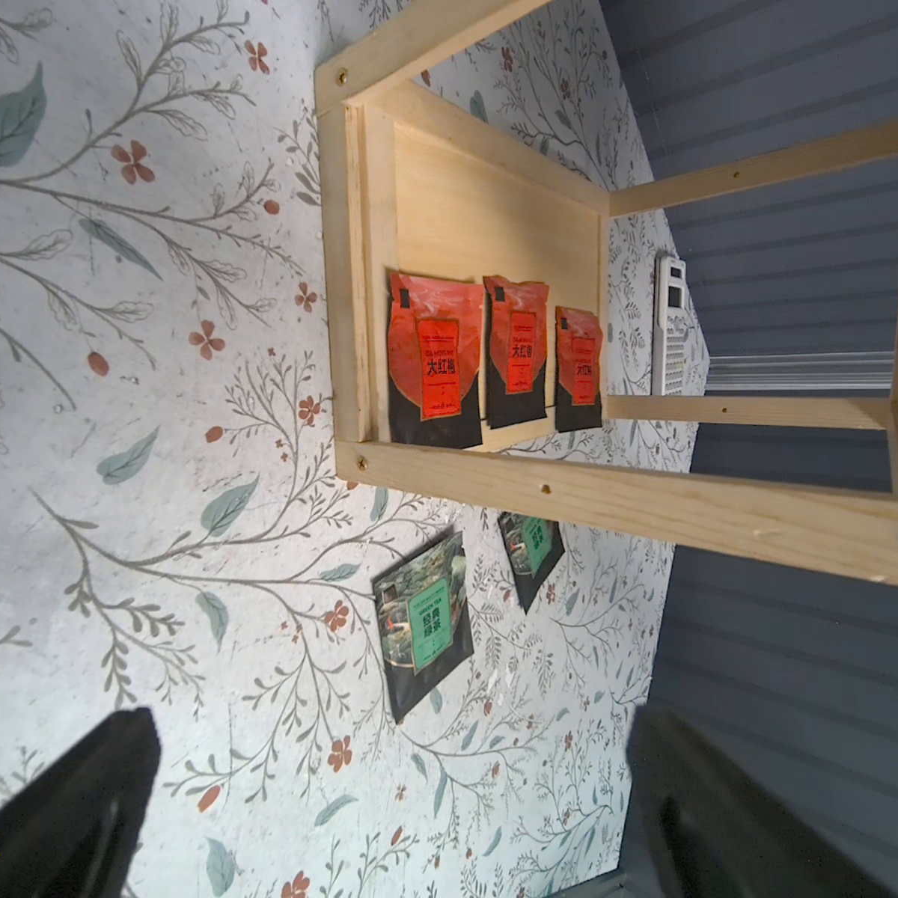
the red bag at pixel x=514, y=301 horizontal offset from tool tip (mm) ... right: 82
approach-axis distance from the jaw tips to the red bag at pixel x=514, y=301 (mm) ... 262
vertical end effector jog to the red bag at pixel x=514, y=301 in wrist frame (mm) ... up: 22
